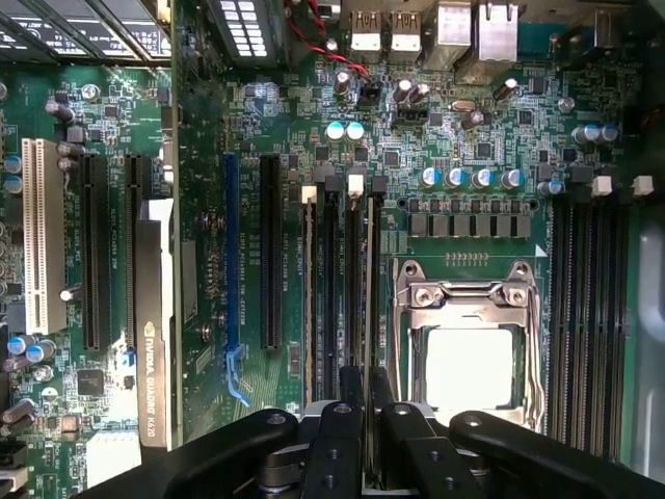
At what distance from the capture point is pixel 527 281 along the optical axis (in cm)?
20.3

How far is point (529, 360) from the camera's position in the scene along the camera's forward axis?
0.20m

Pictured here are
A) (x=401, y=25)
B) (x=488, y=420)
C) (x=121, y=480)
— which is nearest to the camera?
(x=121, y=480)

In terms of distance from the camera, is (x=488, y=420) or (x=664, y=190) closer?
(x=488, y=420)

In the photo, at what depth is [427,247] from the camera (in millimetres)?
200

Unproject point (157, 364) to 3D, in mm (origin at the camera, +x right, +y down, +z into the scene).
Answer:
(-54, 34, 126)

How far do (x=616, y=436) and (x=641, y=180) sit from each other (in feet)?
0.42

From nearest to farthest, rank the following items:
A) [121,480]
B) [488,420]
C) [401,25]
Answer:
[121,480] → [488,420] → [401,25]

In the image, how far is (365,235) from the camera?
0.20m

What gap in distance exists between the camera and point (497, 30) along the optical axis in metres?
0.17

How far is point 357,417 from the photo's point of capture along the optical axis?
106 millimetres

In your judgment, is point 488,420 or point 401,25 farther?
point 401,25

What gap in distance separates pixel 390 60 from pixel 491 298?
0.12 metres

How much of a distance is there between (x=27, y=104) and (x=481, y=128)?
21.5 cm

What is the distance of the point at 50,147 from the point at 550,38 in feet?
0.77

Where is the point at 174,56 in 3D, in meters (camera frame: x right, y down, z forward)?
(-0.047, -0.059, 0.121)

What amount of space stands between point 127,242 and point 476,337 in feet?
0.55

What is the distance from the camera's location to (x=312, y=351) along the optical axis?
0.20 meters

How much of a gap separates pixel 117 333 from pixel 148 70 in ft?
0.41

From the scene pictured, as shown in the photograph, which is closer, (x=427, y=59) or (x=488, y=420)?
(x=488, y=420)

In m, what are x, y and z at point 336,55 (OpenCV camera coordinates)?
(0.002, -0.086, 0.176)

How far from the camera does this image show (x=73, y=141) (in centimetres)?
18.7

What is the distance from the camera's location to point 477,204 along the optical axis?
200 millimetres
